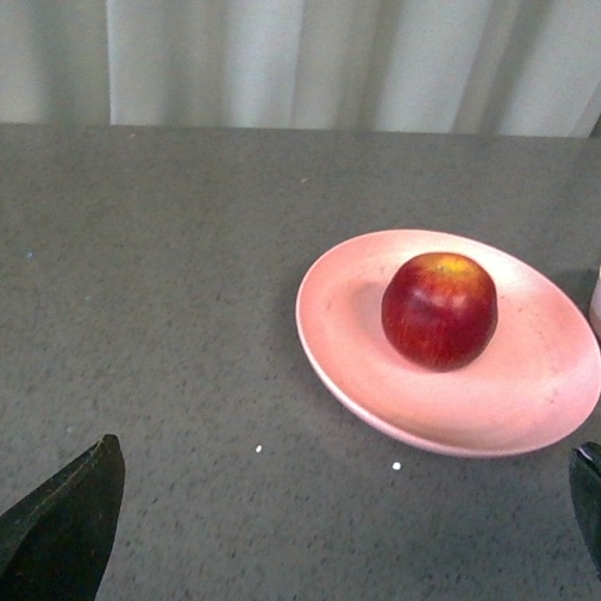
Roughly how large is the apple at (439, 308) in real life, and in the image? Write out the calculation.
Actual span ≈ 8.2 cm
Opposite edges: (439, 252), (439, 371)
Span in pixels = 371 − 252 = 119 px
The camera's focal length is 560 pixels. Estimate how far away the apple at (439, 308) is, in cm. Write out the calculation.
Distance = focal length × actual span / span in pixels = 560 × 8.2 / 119 = 38.6 cm
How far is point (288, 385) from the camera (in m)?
0.383
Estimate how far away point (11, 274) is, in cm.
44.2
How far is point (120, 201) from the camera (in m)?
0.530
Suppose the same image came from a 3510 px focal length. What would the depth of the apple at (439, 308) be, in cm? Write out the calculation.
Distance = focal length × actual span / span in pixels = 3510 × 8.2 / 119 = 241.9 cm
